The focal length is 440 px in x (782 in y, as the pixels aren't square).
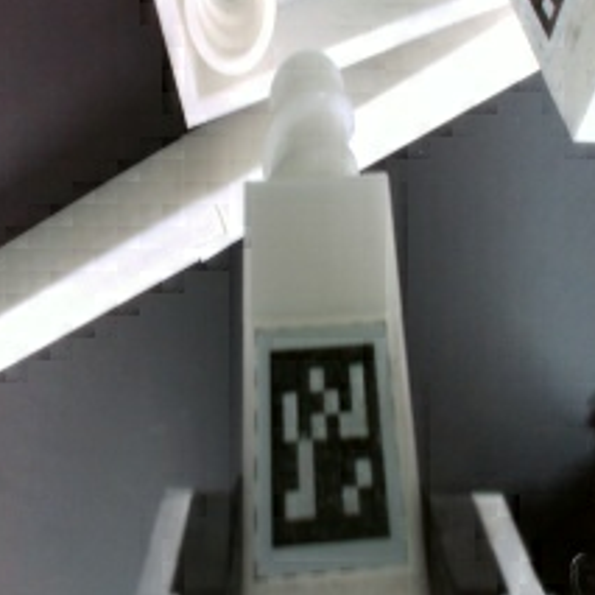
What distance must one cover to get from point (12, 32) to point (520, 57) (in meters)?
0.214

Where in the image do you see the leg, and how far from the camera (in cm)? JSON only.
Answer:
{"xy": [319, 344], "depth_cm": 8.6}

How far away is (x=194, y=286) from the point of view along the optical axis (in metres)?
0.269

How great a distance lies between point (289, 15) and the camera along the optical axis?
0.597ft

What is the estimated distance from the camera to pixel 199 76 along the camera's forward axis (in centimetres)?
17.3

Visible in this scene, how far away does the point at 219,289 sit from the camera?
10.71 inches

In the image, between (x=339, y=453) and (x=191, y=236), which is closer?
(x=339, y=453)

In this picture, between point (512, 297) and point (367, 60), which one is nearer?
point (367, 60)

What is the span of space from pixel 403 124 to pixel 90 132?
14.6 cm

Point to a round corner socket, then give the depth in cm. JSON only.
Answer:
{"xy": [230, 32], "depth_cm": 16.9}

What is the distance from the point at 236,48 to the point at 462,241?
0.572ft

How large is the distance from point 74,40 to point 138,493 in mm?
234

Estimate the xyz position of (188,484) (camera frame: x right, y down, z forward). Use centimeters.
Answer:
(-9.1, 8.8, 37.0)

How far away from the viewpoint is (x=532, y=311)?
325mm

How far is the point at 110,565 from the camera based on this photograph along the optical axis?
0.416 meters

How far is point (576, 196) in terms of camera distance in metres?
0.277

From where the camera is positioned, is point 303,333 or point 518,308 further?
point 518,308

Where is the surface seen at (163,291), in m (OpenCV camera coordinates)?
(-0.081, -0.002, 0.267)

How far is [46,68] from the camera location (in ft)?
0.640
